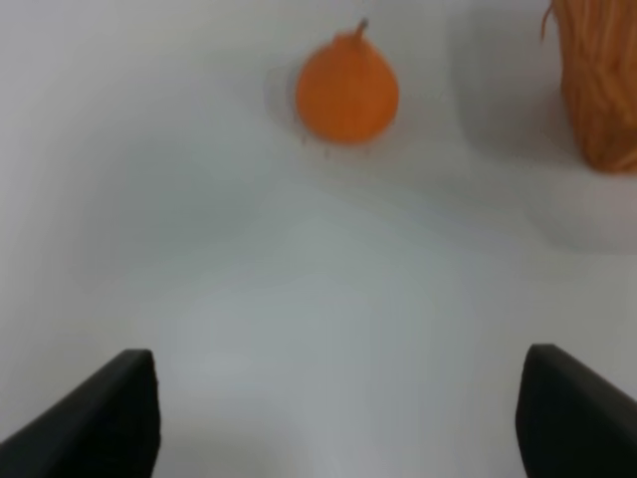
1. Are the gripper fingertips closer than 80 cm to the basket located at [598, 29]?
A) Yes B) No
A
